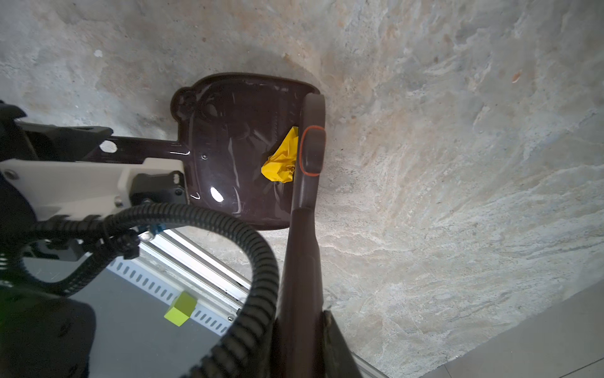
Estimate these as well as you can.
Q: What distance separates the grey-beige veined tabletop @ (458, 164) from the camera? No need to be exact. Answer in a sentence.
A: I'd estimate 26 cm.
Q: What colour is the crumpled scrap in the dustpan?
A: Yellow
Q: I need to know which of pixel (220, 96) and pixel (434, 160) is farther from the camera. Tell me briefly.
A: Pixel (434, 160), by depth.
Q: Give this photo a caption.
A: A robot's wrist view of a brown dustpan holding a crumpled yellow scrap on a veined stone-look surface.
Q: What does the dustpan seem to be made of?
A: It seems to be made of glossy plastic.
Q: What's the depth of the dark brown glossy plastic dustpan @ (228, 147) in this frame? No need to be exact. Tell me briefly.
A: Estimated at 21 cm.
Q: Compared with pixel (185, 249), is pixel (417, 177) farther from the camera? (yes/no)
A: No
